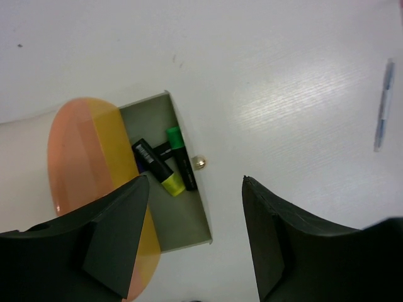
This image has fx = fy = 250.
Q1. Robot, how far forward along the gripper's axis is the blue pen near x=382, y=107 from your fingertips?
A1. 230 mm

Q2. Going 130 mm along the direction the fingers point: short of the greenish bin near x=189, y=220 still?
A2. no

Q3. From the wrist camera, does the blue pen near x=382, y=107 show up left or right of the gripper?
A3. right

